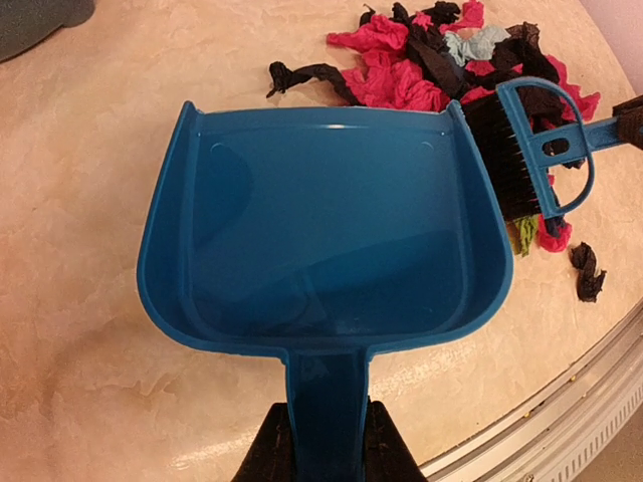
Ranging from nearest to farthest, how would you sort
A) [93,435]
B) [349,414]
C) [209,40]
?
[349,414] → [93,435] → [209,40]

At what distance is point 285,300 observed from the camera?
0.116 metres

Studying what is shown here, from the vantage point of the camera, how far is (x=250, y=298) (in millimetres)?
116

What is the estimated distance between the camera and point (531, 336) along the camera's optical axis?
26.1cm

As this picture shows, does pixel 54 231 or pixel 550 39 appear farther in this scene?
pixel 550 39

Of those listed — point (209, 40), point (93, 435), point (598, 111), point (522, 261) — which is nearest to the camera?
point (93, 435)

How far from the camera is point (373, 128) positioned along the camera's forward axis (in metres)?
0.139

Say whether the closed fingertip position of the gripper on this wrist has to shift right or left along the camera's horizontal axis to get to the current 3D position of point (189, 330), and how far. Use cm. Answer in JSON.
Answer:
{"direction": "left", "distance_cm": 4.0}

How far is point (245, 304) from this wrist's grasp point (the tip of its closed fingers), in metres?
0.045

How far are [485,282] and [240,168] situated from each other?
0.099 meters

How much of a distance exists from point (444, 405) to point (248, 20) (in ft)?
1.130

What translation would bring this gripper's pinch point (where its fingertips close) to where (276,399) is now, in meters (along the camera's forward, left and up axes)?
(0.113, 0.030, -0.048)

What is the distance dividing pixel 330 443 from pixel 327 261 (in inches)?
2.39

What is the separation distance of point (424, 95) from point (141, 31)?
23.5 cm

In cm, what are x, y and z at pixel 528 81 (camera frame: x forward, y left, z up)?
(18.0, -12.8, 9.9)

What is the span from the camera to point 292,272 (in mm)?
119

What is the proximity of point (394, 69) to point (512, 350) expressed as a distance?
9.58 inches

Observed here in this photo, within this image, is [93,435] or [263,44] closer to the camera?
[93,435]

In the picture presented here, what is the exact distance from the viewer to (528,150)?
208 mm

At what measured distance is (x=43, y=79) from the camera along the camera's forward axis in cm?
20.6

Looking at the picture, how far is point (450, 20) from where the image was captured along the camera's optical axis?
0.965ft

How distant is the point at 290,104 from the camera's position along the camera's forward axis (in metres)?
0.249

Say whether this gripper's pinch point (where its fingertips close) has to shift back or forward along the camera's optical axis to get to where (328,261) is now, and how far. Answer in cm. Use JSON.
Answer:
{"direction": "forward", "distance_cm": 2.6}

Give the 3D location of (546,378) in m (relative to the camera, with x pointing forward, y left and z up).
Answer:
(0.258, -0.200, -0.122)

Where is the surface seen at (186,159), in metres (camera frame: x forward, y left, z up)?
(0.132, 0.054, 0.033)

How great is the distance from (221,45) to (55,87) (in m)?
0.141

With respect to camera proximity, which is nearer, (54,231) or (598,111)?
(54,231)
